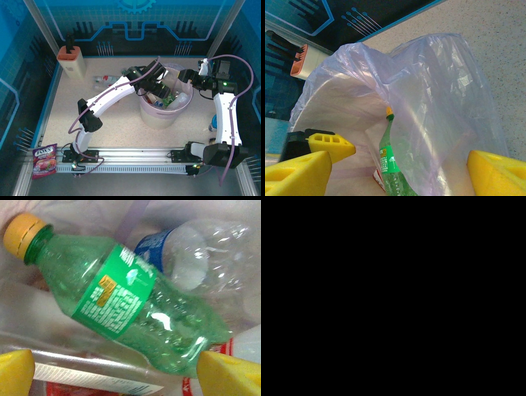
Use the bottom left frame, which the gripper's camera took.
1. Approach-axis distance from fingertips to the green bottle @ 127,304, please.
Approx. 28 millimetres.
